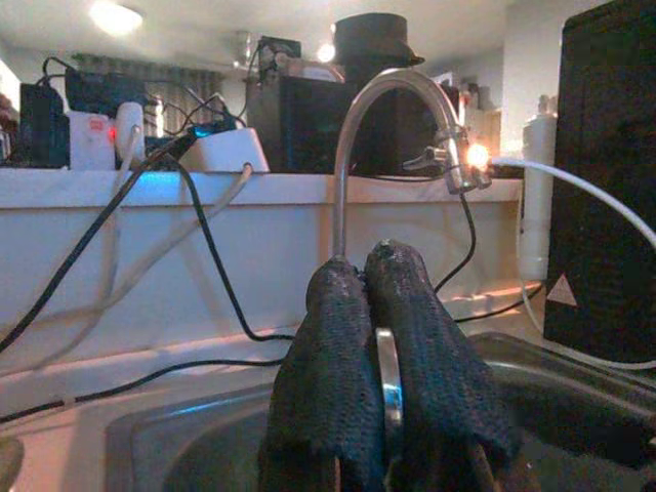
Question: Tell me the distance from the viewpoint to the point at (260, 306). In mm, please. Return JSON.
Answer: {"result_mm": 522}

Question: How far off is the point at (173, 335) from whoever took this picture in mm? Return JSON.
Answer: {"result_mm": 483}

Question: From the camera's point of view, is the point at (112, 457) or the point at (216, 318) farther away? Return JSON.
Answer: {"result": "point at (216, 318)"}

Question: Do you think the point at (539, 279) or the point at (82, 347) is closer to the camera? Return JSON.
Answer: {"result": "point at (82, 347)"}

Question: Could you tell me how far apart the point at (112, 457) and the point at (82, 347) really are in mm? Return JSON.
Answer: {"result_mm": 137}

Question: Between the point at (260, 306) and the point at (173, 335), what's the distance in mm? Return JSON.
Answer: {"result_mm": 106}

